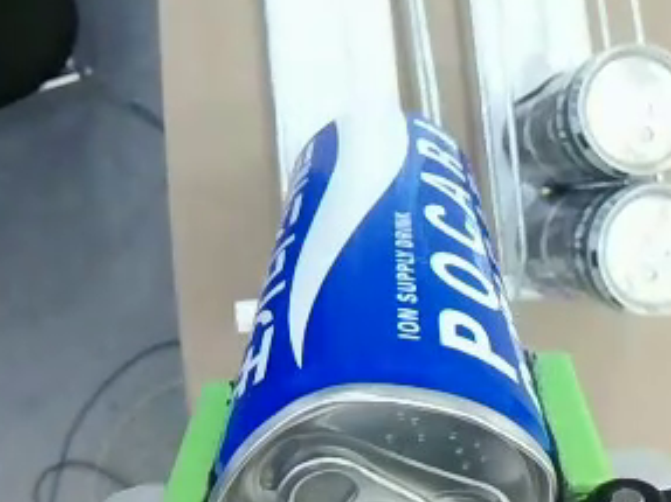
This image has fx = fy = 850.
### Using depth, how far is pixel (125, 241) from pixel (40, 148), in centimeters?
21.7 centimeters

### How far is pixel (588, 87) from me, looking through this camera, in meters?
0.331 meters

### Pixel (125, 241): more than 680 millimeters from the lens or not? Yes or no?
yes

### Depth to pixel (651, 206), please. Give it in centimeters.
33.2 centimeters

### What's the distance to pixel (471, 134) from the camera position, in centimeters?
47.2 centimeters

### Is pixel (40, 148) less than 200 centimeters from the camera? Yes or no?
yes

